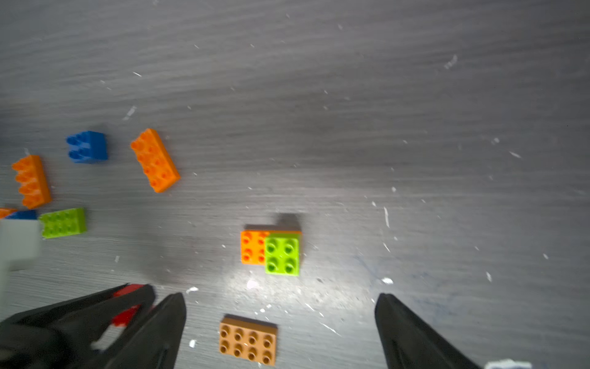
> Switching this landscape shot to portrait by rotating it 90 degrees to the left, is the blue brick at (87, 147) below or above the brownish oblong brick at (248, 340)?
Below
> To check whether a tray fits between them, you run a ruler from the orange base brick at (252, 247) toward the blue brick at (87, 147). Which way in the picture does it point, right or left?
Left
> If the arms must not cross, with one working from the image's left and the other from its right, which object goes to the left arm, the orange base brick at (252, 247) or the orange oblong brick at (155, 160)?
The orange oblong brick
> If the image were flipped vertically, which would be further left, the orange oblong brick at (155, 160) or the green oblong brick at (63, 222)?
The green oblong brick
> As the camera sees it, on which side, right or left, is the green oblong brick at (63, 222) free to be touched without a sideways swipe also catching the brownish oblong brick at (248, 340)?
Left
